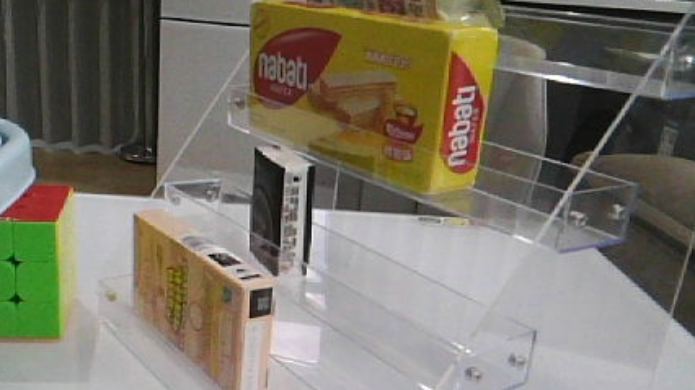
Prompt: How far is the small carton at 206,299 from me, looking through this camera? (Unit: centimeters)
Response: roughly 51.2 cm

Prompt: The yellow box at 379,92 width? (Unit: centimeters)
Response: roughly 9.1 cm

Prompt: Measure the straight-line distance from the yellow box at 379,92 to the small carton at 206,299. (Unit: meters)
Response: roughly 0.165 m

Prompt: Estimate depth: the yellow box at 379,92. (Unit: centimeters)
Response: roughly 47.7 cm

